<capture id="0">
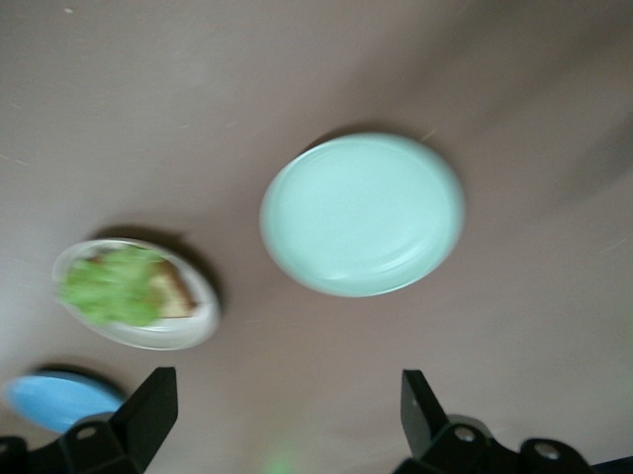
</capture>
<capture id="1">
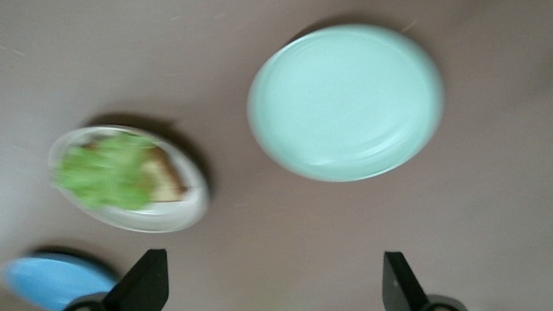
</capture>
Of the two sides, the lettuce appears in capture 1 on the left.
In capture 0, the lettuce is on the left.
